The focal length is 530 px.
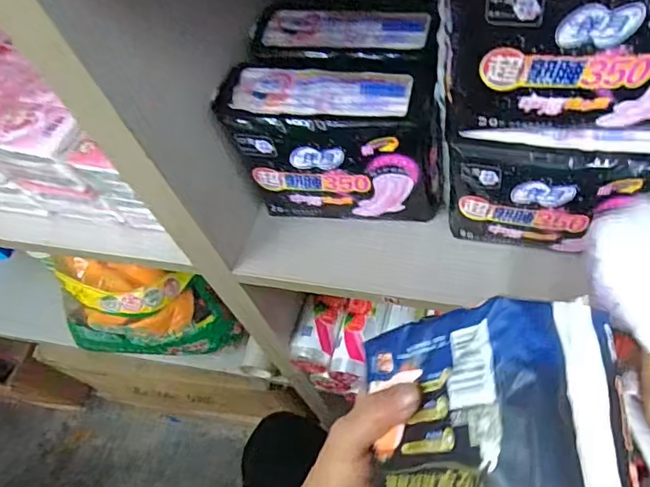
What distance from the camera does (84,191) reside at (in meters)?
0.501

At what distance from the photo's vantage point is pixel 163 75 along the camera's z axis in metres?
0.395

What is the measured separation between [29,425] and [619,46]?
1.339 metres

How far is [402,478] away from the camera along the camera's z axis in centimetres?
25.3

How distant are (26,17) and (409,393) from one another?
27.2 cm

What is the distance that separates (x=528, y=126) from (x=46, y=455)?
1.176 meters

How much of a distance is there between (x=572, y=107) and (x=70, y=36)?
0.958 ft

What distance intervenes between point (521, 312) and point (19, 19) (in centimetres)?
29.1

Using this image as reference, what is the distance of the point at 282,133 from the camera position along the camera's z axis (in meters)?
0.418

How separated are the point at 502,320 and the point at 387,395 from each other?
0.078 m

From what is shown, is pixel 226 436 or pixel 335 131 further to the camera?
pixel 226 436

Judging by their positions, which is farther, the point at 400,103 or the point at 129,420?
the point at 129,420

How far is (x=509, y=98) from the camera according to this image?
0.328 m

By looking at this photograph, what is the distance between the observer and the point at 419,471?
0.807 feet

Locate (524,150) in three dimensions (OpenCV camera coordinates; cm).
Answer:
(14.5, -6.7, 35.7)

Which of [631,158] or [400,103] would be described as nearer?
[631,158]

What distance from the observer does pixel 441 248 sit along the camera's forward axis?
47.4 cm

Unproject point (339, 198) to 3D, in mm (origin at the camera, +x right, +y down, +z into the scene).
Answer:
(18, -39, 469)

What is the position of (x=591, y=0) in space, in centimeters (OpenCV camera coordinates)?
(14.3, -13.0, 26.1)

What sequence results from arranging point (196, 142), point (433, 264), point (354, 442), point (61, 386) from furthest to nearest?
point (61, 386), point (433, 264), point (196, 142), point (354, 442)

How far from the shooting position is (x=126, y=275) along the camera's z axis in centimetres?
68.7

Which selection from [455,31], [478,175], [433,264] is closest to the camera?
[455,31]

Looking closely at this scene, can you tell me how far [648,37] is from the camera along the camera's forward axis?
0.882 feet
